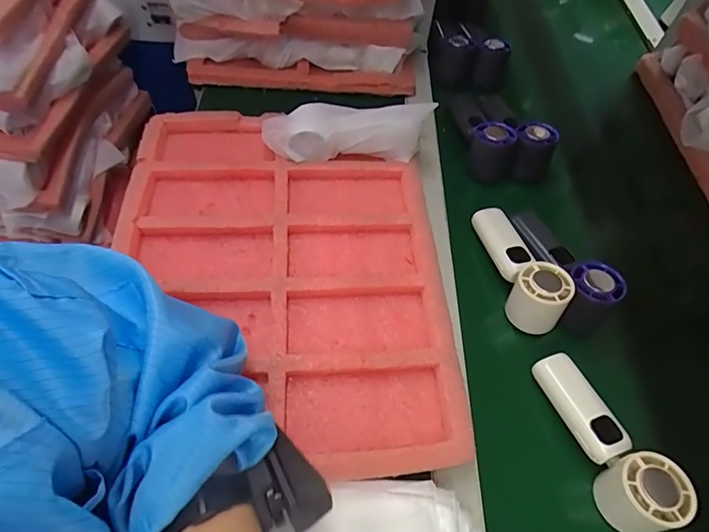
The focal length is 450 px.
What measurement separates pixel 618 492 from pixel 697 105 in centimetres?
54.5

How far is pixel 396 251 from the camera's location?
0.50 meters

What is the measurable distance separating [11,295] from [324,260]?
12.54 inches

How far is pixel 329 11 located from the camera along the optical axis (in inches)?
25.22

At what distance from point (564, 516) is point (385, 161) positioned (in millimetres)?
429

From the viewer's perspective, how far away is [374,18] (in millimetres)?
647

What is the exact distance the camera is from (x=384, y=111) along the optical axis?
52.8 centimetres

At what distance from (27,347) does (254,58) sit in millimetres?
607

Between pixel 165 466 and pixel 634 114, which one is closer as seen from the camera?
pixel 165 466

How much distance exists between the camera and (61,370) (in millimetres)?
215

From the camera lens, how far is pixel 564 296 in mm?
440

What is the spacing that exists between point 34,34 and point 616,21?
1241 mm

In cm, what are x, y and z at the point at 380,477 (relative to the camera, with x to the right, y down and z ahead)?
(2.1, 17.2, 36.2)

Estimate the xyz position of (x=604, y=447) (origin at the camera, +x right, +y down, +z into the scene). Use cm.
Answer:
(21.6, 15.7, 38.4)

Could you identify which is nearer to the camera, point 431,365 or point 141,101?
point 431,365

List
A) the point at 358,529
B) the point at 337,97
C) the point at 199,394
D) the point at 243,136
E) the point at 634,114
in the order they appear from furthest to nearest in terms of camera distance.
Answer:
1. the point at 634,114
2. the point at 337,97
3. the point at 243,136
4. the point at 358,529
5. the point at 199,394

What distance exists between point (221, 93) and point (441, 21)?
1.491 ft

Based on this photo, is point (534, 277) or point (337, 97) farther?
point (337, 97)

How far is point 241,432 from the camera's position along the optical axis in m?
0.27

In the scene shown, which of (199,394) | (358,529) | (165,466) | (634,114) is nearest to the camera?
(165,466)

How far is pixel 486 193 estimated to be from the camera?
2.029 feet

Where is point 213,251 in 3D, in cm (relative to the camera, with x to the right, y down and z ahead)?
(-15.4, -1.6, 48.5)

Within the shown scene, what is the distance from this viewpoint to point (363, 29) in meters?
0.65
